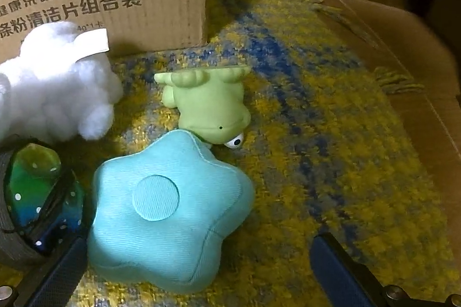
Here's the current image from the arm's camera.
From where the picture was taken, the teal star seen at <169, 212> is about 111 mm away.
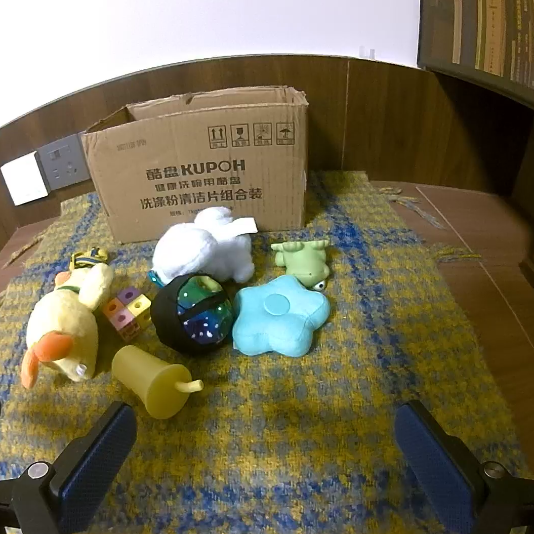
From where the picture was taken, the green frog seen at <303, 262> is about 274 mm away.
